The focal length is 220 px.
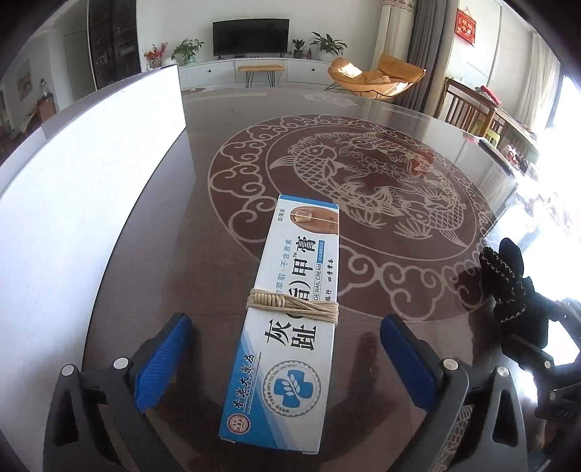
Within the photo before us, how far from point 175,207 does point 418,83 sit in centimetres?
271.6

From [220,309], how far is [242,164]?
0.139 metres

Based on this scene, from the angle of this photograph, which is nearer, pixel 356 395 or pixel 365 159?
pixel 356 395

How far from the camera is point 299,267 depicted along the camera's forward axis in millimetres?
107

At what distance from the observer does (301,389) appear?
0.073 m

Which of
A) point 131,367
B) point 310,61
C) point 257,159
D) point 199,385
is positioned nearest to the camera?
point 131,367

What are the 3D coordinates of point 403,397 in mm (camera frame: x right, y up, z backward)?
(64, -78, -88)

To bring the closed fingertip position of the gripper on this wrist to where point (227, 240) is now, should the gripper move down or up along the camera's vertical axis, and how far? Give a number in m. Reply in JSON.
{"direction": "up", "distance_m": 0.041}

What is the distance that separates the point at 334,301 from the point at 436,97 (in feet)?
8.708

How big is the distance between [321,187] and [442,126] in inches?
20.15

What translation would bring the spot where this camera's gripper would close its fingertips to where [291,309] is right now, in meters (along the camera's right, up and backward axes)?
(0.003, 0.010, 0.039)

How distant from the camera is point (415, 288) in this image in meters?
0.128

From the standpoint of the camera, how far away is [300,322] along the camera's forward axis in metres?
0.090

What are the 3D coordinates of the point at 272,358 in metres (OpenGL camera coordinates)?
(-0.004, -0.042, -0.080)

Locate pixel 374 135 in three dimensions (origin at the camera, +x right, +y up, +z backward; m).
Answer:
(0.128, 0.163, -0.267)

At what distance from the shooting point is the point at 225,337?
0.349ft

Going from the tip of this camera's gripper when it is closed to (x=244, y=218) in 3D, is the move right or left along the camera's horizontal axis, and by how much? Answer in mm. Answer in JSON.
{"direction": "left", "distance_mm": 27}

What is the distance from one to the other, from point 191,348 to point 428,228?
196mm

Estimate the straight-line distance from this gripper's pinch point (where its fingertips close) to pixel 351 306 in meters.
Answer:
0.040

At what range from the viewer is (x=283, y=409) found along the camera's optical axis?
0.068 metres

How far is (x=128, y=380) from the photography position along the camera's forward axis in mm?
52

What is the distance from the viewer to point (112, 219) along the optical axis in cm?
12.8

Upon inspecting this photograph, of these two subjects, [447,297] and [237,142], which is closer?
[447,297]

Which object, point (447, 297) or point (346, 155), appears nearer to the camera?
point (447, 297)

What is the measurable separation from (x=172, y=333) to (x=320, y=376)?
0.064 metres

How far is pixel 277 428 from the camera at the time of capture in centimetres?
6.3

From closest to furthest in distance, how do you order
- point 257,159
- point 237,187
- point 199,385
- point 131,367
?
point 131,367
point 199,385
point 237,187
point 257,159
